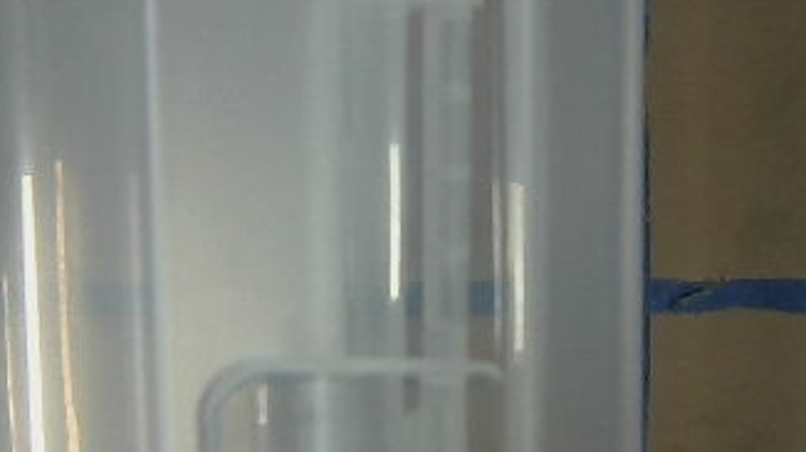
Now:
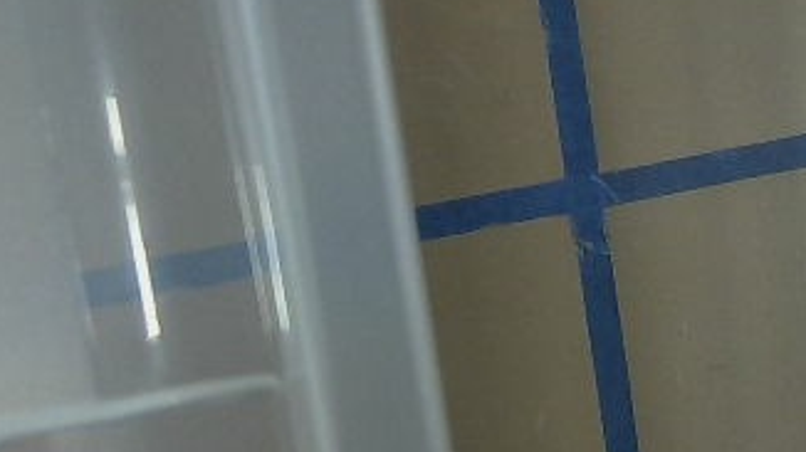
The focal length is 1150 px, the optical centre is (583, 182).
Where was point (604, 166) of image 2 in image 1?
out of view
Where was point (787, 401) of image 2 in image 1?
out of view
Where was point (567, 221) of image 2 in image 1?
out of view
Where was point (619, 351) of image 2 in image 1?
out of view
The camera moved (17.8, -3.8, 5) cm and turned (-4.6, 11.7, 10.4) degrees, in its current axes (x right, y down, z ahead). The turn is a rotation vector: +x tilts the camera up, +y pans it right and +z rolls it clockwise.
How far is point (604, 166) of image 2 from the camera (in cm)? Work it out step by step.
Match in image 1: out of view, so can't triangulate
Depth by eye ≈ 32.8 cm
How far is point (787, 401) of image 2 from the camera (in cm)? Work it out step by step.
Match in image 1: out of view, so can't triangulate
Depth by eye ≈ 35.5 cm
